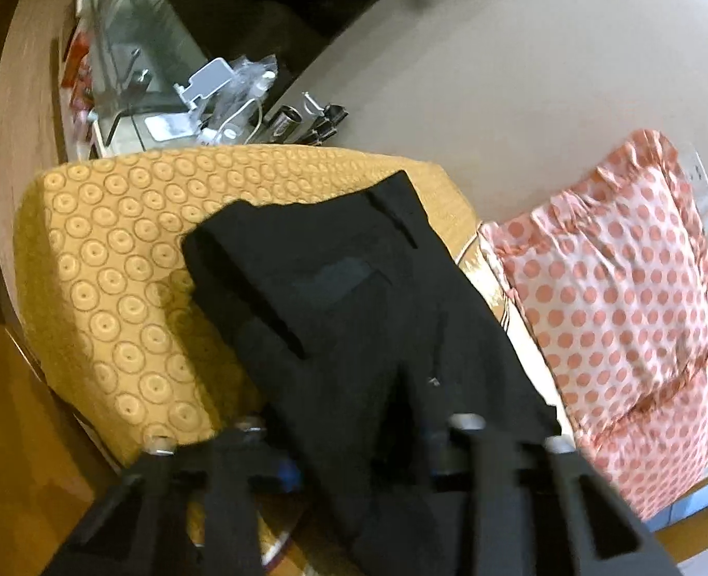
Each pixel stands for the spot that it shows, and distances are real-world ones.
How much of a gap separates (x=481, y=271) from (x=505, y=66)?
1.364ft

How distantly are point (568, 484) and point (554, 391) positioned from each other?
486 mm

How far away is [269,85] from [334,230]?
0.47 meters

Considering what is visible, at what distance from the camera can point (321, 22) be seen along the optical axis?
0.40 m

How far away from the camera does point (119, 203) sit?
9.4cm

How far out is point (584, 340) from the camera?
40.7 cm

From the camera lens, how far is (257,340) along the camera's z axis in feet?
0.30

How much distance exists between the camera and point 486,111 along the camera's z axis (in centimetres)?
49.4

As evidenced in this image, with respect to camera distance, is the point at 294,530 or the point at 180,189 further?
the point at 180,189

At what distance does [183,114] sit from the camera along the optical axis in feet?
1.53

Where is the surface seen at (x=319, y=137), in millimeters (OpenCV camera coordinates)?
(-73, -310, 603)

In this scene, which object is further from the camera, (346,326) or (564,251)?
(564,251)

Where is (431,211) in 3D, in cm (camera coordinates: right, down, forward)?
(8.7, -8.6, 34.5)

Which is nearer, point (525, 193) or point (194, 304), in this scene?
point (194, 304)

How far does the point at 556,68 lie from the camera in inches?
15.45

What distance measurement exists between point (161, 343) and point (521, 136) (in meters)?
0.61

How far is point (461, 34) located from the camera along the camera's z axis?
45.0cm

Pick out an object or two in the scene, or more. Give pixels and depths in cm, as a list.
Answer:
- bed (119, 277): 8.6 cm
